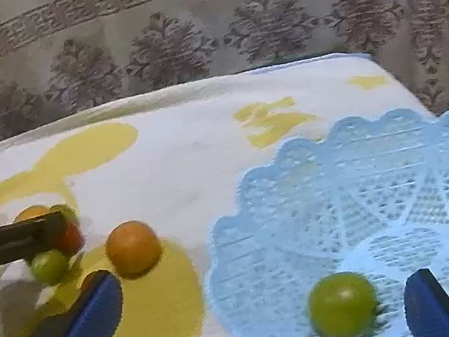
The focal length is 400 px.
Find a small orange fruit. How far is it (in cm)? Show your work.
Position in the image: (132, 245)
Opposite edges: (118, 225), (147, 270)
Size in the image = √((147 - 118)² + (270 - 225)²) = 54 px
Actual size ≈ 3.8 cm
Distance from the camera = focal length · actual size / size in the image = 400 · 3.8 / 54 = 28.1 cm
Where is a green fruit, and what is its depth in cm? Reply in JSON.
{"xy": [341, 304], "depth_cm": 17.9}
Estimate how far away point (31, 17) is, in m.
0.519
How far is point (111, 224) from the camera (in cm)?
33.3
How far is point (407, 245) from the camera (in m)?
0.231
